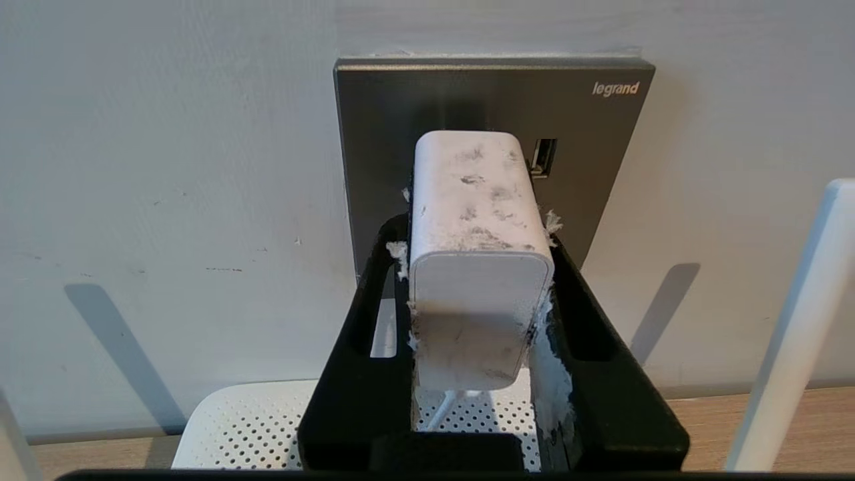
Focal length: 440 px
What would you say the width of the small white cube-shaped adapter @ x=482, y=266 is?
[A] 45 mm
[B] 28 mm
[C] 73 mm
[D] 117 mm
B
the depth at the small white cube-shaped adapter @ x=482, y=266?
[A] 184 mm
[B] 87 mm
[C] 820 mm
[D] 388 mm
B
